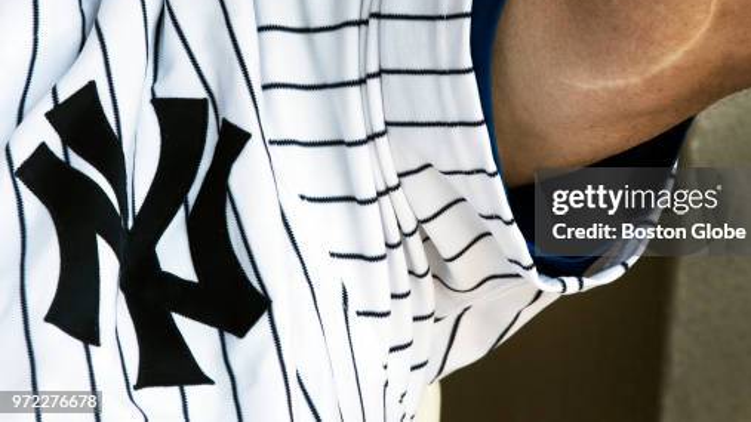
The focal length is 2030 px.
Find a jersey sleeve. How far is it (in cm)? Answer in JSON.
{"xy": [461, 105], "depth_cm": 84.2}
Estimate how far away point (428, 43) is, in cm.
84.9
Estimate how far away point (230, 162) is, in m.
0.852
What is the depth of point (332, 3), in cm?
87.6
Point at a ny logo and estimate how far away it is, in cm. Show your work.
Pixel: (144, 234)
Edges: (91, 83), (197, 382)
Apparent span = √((197 − 91)² + (382 − 83)²) = 317 px
Actual span ≈ 13.2 cm
Distance from the camera = focal length × actual span / apparent span = 2030 × 13.2 / 317 = 84.5 cm
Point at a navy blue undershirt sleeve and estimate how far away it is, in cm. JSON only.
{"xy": [485, 30], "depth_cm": 84.0}
